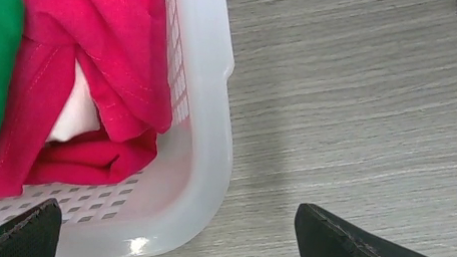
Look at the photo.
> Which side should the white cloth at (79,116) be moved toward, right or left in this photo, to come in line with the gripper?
Right
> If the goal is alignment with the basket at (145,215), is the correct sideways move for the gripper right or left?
Left
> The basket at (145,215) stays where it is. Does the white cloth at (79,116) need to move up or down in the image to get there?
Down
